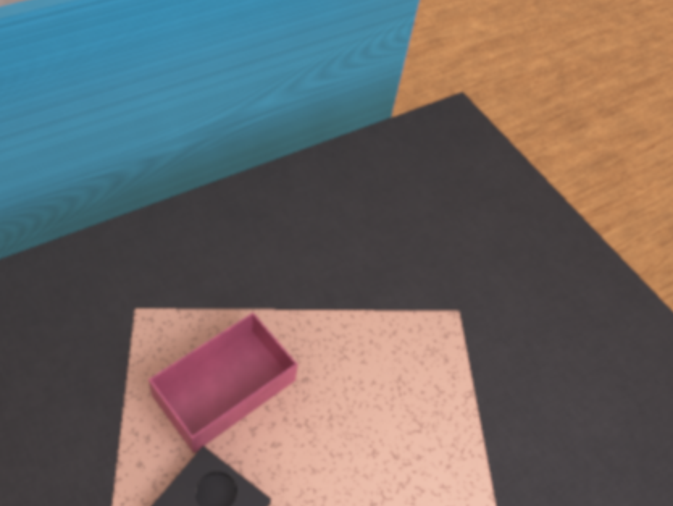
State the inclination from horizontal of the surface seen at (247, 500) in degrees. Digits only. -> 0
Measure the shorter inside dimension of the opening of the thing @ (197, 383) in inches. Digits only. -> 3
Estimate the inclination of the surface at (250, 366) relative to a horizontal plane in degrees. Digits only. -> 0
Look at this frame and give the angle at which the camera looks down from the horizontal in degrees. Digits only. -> 54
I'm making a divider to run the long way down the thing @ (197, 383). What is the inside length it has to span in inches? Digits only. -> 5
